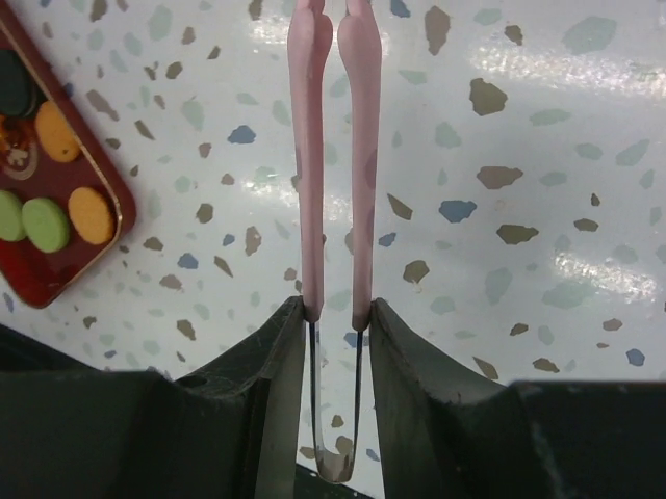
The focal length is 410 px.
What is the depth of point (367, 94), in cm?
9.7
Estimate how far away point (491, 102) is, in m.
0.195
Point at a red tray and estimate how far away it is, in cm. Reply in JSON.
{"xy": [37, 276], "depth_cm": 35.8}
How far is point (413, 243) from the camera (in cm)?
23.0
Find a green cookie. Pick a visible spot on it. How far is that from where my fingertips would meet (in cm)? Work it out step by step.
Where the fingertips would meet: at (337, 305), depth ~ 14.9 cm
Green cookie: at (45, 220), depth ~ 32.2 cm
Forward = object depth - fingertip depth = 32.2 - 14.9 = 17.3 cm
Right of the fingertips ~ -23.4 cm
Down from the fingertips ~ -4.6 cm
Total distance = sqrt(forward**2 + right**2 + down**2) = sqrt(17.3**2 + (-23.4)**2 + (-4.6)**2) = 29.5 cm
